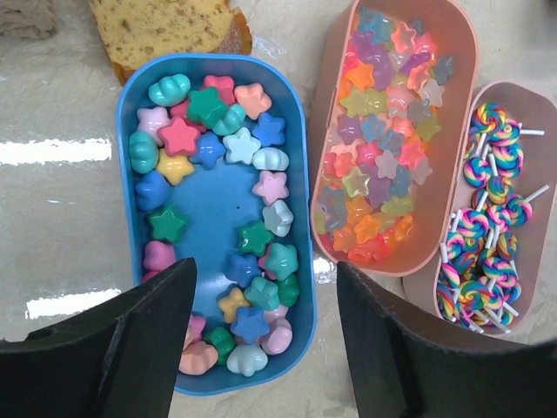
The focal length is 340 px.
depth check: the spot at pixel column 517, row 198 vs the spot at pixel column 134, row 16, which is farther the spot at pixel column 517, row 198
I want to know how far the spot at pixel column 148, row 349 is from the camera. 95 mm
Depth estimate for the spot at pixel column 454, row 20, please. 231 mm
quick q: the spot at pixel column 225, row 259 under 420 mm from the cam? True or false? true
